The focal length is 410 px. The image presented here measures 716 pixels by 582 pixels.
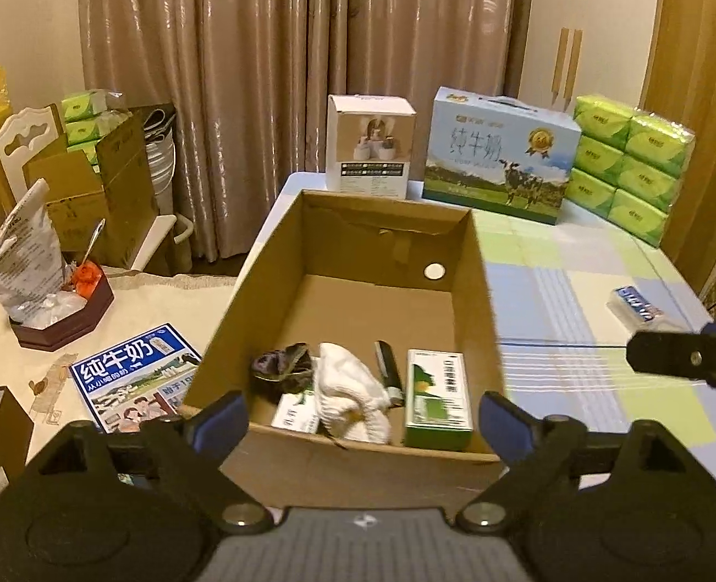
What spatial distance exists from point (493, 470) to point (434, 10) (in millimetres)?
1518

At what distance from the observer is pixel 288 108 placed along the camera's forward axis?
1.51 meters

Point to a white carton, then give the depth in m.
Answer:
[296, 412], 0.361 m

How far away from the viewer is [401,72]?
55.17 inches

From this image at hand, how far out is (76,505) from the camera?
52 millimetres

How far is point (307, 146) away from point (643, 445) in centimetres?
166.0

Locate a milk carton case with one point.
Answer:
(502, 165)

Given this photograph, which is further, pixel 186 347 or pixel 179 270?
pixel 179 270

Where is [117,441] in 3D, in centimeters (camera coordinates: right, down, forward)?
(-5.7, 3.5, 8.1)

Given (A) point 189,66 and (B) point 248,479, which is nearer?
(B) point 248,479

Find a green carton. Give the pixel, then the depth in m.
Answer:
[438, 397], 0.362 m

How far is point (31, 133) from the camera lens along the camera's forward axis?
96.3cm

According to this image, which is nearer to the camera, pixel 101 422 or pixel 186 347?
pixel 101 422

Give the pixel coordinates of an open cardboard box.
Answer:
(478,299)

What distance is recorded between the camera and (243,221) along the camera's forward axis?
1.82 m

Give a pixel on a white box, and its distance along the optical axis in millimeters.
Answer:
(369, 150), 661 millimeters

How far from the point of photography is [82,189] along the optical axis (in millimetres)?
898

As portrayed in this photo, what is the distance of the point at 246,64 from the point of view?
4.630 feet

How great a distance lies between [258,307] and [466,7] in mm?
1488

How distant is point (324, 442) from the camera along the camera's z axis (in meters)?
0.23

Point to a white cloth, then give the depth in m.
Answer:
(353, 390), 0.343 m

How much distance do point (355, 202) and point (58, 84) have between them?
5.876 feet

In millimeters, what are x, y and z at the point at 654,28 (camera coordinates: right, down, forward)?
(628, -566, 568)
